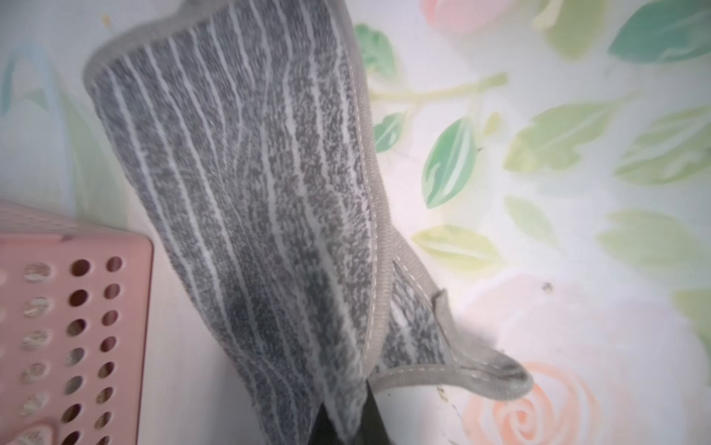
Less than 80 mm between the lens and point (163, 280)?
no
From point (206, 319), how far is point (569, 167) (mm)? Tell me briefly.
Roughly 191 mm.
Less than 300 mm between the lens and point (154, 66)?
yes
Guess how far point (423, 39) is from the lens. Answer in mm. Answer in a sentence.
The camera is 110 mm from point (423, 39).
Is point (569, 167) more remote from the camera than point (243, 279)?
no
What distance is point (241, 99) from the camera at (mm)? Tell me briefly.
130 mm or so.
